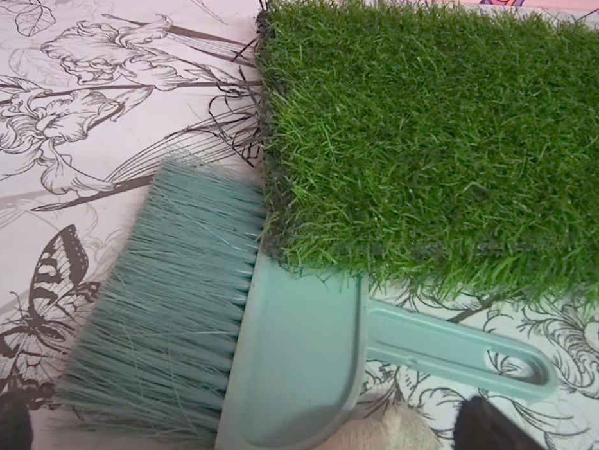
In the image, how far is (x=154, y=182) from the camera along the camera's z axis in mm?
216

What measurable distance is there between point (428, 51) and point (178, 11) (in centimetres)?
20.0

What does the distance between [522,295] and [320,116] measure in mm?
128

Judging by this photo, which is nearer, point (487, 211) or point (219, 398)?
point (219, 398)

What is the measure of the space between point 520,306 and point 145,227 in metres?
0.18

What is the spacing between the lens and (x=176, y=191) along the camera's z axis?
21.6cm

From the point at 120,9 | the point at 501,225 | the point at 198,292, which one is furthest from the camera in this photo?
the point at 120,9

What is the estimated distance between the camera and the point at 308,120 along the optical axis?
218 millimetres

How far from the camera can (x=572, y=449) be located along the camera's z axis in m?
0.20

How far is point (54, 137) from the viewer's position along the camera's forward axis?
0.24 meters

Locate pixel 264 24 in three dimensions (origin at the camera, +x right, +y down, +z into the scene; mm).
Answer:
(-24, -125, 275)

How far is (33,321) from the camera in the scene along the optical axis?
0.18 meters

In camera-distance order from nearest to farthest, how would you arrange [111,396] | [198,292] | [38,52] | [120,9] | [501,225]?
[111,396] → [198,292] → [501,225] → [38,52] → [120,9]

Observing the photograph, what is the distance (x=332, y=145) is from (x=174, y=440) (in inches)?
5.36

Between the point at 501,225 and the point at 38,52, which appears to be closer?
the point at 501,225

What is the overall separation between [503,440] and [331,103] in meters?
0.17

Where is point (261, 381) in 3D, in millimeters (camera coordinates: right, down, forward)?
(-17, 56, 176)

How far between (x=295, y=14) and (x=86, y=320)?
21.1 cm

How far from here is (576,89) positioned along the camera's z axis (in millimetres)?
279

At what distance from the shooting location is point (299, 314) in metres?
0.19

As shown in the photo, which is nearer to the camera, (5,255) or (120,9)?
(5,255)

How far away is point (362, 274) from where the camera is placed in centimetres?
20.2

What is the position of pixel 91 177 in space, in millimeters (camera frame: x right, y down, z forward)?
(-116, -25, 225)
